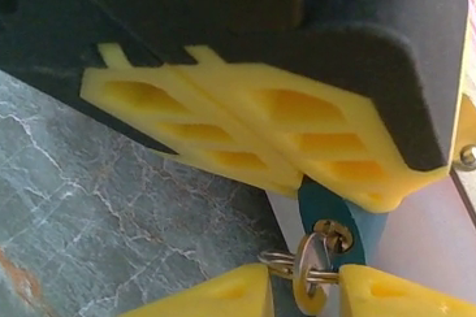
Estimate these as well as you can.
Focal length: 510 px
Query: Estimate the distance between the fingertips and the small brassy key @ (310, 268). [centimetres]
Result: 0.3 centimetres
